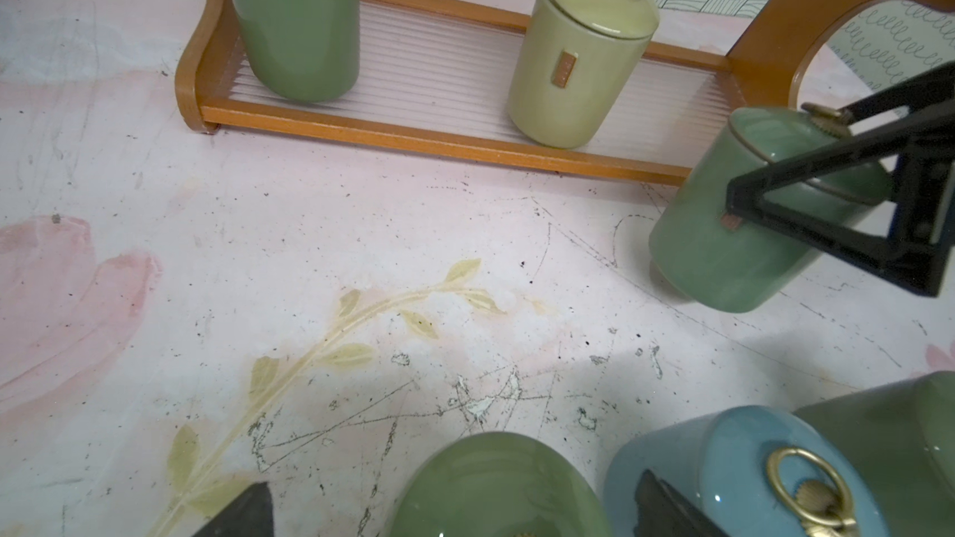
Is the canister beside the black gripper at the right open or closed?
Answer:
It is closed with a lid.
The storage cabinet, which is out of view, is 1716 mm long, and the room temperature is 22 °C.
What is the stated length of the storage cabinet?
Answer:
1716 mm
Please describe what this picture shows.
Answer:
Several ceramic canisters, mostly green, stand on and around a wooden rack on a worn, floral-painted surface, while a black gripper reaches in from the right.
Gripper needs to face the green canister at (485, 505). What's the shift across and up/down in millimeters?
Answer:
Right 8 mm, down 16 mm.
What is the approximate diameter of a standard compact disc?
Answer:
12 centimetres
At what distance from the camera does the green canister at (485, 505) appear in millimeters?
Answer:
Around 112 mm.
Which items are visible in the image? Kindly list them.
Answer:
Green canisters, a blue canister, a wooden rack, black gripper parts
